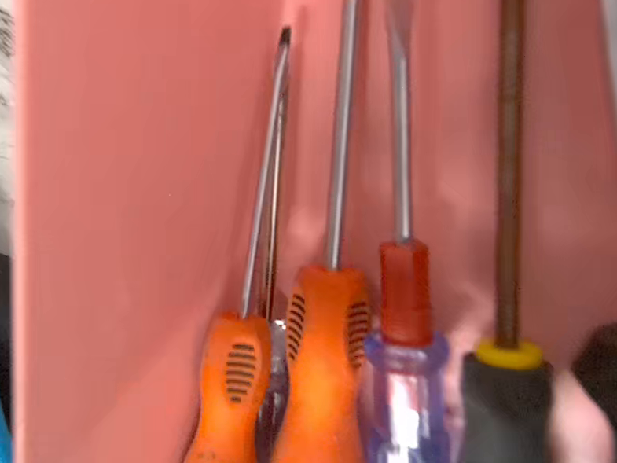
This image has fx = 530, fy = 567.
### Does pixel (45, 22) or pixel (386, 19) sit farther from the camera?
Pixel (386, 19)

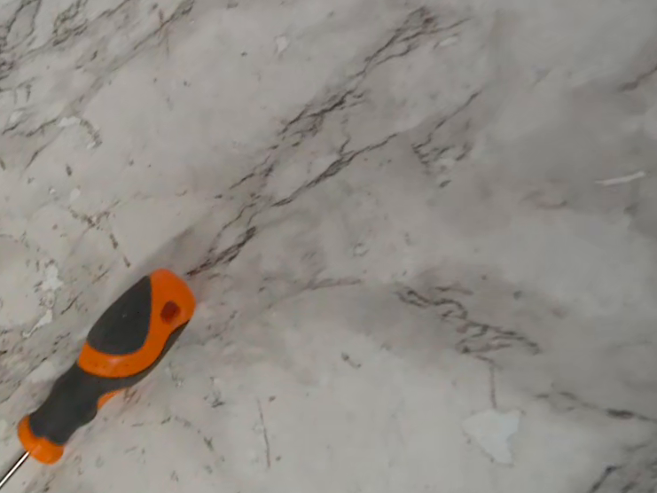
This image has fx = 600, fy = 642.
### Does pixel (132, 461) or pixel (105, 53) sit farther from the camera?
Pixel (105, 53)

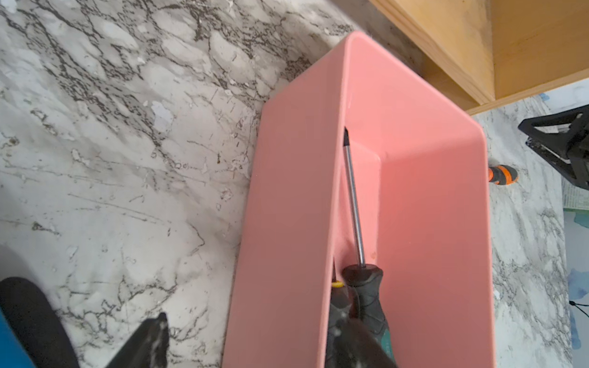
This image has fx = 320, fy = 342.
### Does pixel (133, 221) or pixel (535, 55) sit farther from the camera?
Pixel (535, 55)

